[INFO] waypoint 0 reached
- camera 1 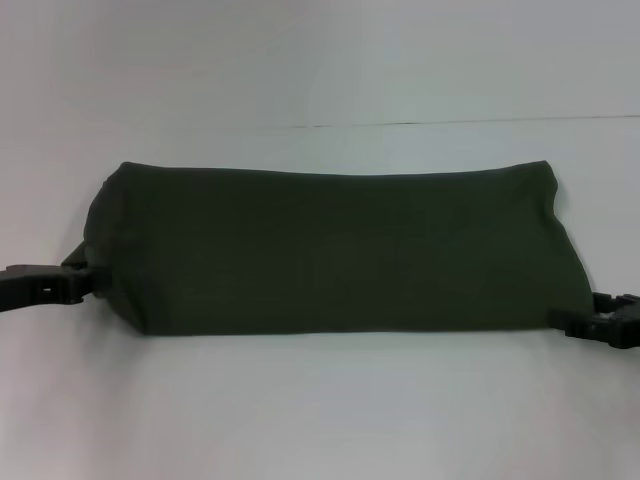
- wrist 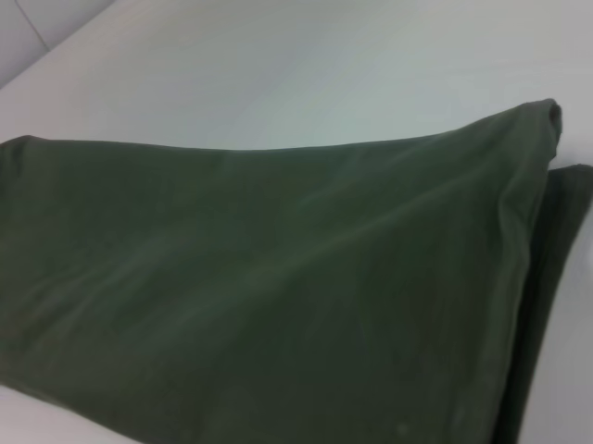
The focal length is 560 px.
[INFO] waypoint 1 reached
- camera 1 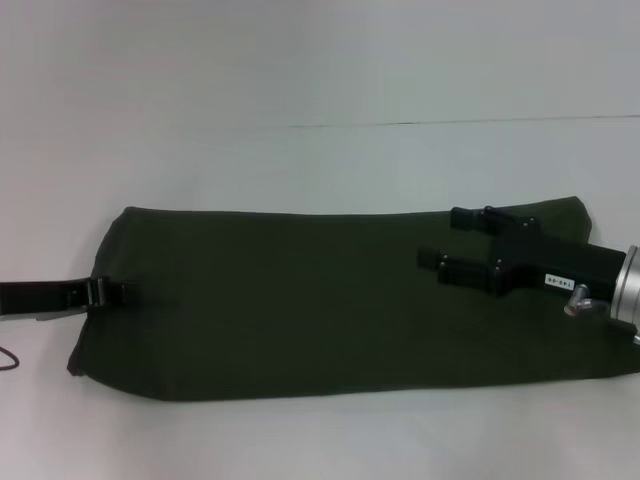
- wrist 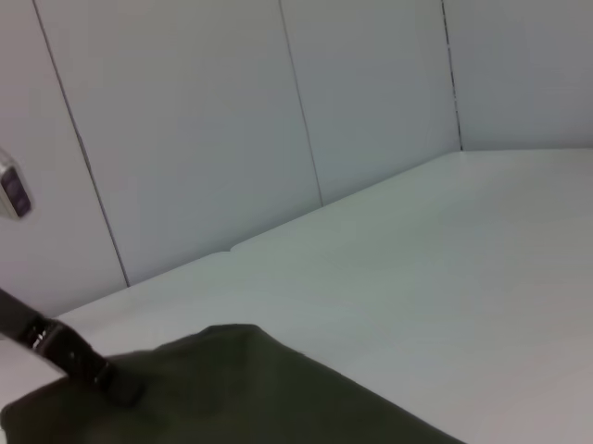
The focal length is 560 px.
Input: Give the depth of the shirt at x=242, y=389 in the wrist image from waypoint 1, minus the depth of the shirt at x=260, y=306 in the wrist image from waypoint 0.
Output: 16.9 cm
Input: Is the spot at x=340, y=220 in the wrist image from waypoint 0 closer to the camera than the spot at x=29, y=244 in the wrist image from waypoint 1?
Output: yes
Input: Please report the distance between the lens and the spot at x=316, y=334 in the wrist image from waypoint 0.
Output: 26.9 cm
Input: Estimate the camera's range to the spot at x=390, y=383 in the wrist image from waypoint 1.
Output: 43.4 cm
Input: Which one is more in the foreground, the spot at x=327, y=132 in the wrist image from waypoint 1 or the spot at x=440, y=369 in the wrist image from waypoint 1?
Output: the spot at x=440, y=369 in the wrist image from waypoint 1
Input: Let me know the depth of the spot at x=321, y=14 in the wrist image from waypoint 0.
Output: 60.8 cm
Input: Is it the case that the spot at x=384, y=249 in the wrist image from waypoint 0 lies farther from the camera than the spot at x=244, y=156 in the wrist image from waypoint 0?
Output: no
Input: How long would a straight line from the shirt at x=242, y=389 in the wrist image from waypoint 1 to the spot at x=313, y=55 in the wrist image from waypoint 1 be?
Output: 67.9 cm
